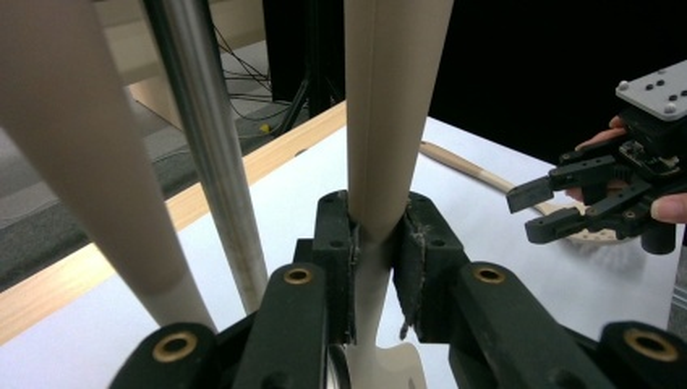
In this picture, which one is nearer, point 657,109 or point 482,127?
point 657,109

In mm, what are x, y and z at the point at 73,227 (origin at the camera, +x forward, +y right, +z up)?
(1249, -960, -123)

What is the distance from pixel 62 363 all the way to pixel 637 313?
0.571 meters

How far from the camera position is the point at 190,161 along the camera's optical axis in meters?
1.538

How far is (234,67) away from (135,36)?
686mm

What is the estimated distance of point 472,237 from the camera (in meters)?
0.447

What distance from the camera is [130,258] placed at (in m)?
0.073

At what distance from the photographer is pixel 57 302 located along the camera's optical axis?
0.381 meters

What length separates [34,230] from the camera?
48.62 inches

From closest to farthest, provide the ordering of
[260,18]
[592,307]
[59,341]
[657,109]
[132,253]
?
[132,253] → [657,109] → [59,341] → [592,307] → [260,18]

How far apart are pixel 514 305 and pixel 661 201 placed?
26.0 centimetres

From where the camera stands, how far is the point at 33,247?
1182 mm

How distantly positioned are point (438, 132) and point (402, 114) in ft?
1.922

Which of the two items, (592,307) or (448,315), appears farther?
(592,307)

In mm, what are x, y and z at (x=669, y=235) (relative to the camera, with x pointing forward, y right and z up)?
(298, 282, -36)

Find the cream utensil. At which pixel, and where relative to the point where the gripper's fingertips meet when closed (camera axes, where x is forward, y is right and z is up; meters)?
[89,170], offset (-0.055, -0.052, 0.010)

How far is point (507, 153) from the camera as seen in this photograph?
581 millimetres

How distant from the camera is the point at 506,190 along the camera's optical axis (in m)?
0.502
